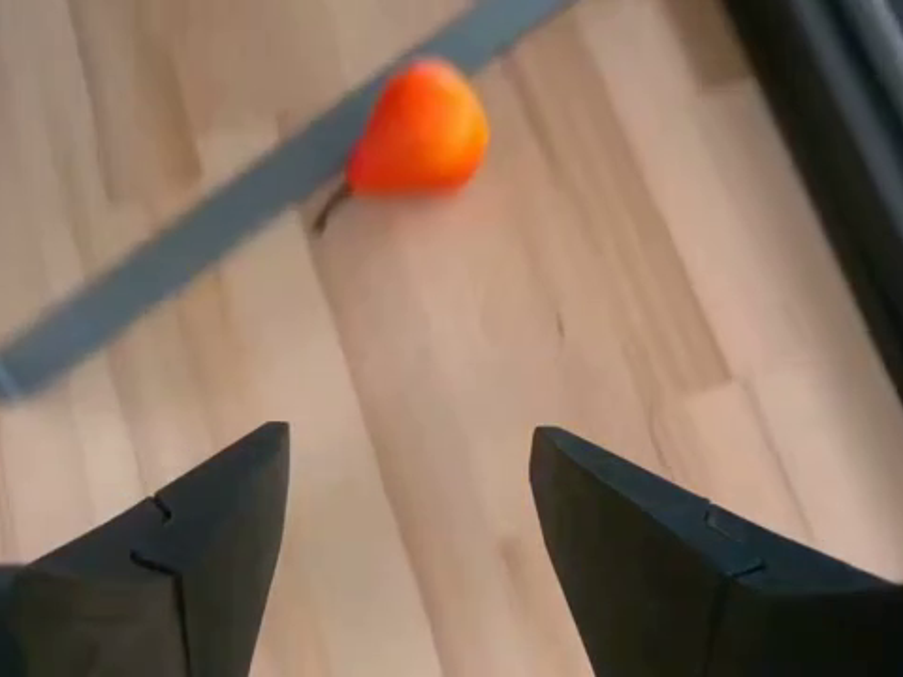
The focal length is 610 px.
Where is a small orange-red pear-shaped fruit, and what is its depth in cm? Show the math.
Location: (418, 151)
Edges: (398, 194), (460, 71)
Size in pixels = sqrt((460 - 398)^2 + (194 - 71)^2) = 138 px
Physical size ≈ 3.1 cm
Depth = focal length * physical size / size in pixels = 610 * 3.1 / 138 = 13.7 cm
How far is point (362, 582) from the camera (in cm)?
14.5
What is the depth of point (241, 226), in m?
0.161
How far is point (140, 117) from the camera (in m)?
0.167
